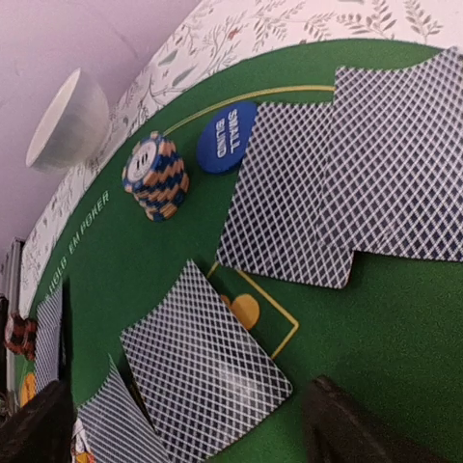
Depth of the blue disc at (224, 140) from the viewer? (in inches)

7.1 inches.

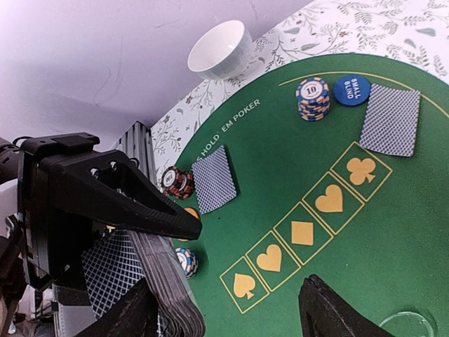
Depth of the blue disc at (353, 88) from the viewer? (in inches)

10.0 inches.

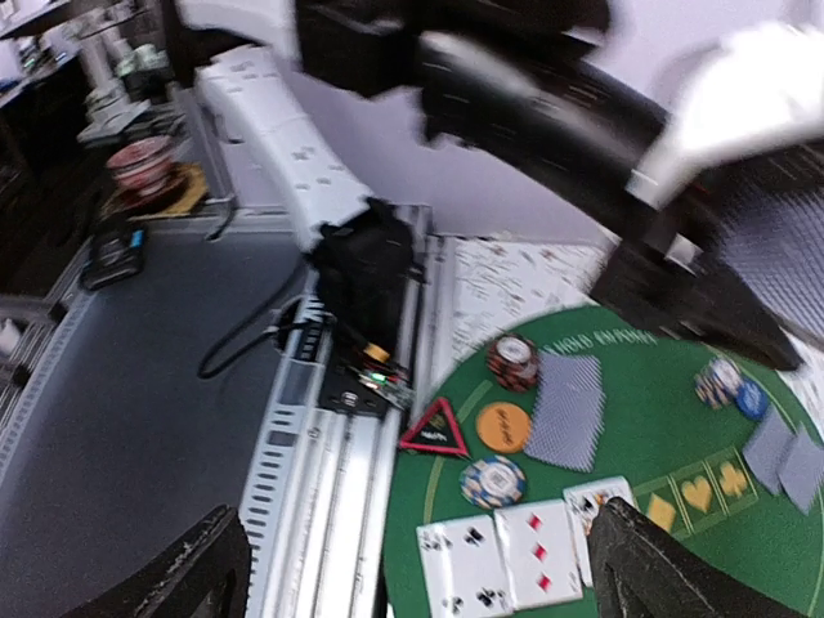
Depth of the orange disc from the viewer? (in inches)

15.0 inches.

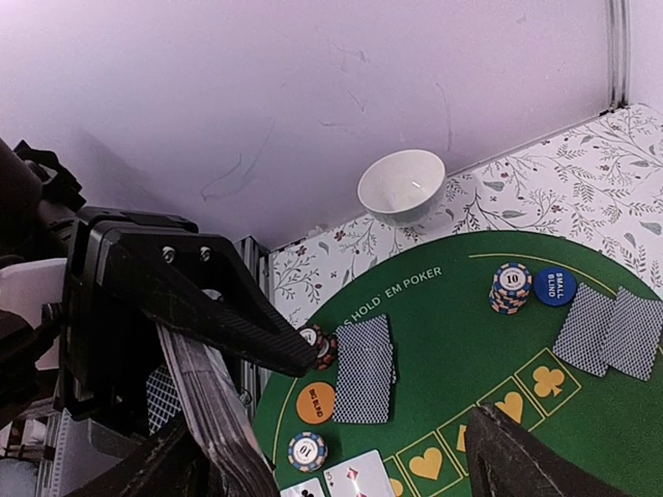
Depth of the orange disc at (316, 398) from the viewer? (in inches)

14.2 inches.

